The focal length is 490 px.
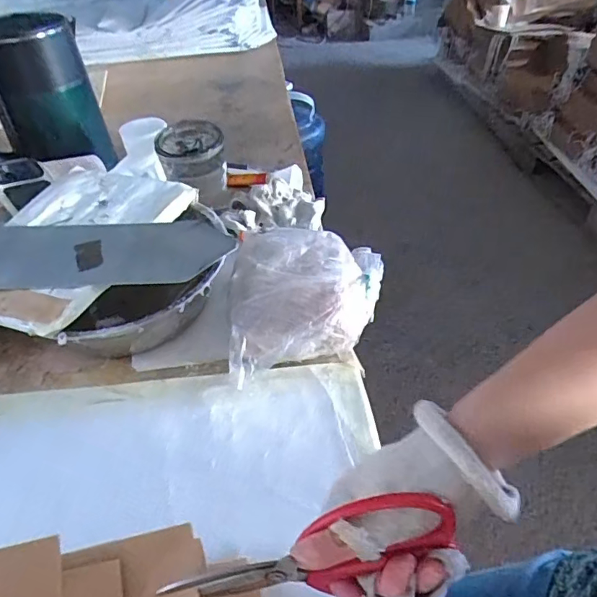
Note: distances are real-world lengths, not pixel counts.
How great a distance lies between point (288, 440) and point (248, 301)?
5.15 inches

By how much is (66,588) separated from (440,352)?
113.0cm

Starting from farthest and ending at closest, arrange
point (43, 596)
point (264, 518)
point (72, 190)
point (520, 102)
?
point (520, 102), point (72, 190), point (264, 518), point (43, 596)

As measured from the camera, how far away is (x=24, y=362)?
1.628ft

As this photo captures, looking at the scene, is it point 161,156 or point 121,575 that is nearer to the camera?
point 121,575

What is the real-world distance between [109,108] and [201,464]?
929 millimetres

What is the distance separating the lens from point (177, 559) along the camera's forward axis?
31.7cm

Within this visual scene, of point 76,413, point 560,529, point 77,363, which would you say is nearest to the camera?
point 76,413

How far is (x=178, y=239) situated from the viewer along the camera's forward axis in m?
0.49

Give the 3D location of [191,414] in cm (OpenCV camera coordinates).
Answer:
(-9.6, 10.4, 44.2)

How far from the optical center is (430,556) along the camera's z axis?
28.6 centimetres

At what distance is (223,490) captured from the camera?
0.39m

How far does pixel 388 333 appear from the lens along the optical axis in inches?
51.94

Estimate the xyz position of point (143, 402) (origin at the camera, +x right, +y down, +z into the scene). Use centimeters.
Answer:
(-14.2, 9.5, 45.0)

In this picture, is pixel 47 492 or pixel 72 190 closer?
pixel 47 492

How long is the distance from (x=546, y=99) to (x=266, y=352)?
2.10 meters

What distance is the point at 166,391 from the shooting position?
18.12 inches

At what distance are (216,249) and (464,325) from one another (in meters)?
1.11

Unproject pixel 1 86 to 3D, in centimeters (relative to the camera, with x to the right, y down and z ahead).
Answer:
(-39.9, -28.4, 66.4)

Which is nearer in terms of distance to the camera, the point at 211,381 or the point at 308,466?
the point at 308,466

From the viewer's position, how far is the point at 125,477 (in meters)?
0.40

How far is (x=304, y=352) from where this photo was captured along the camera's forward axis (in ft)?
1.52

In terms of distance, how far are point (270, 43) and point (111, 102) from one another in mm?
408
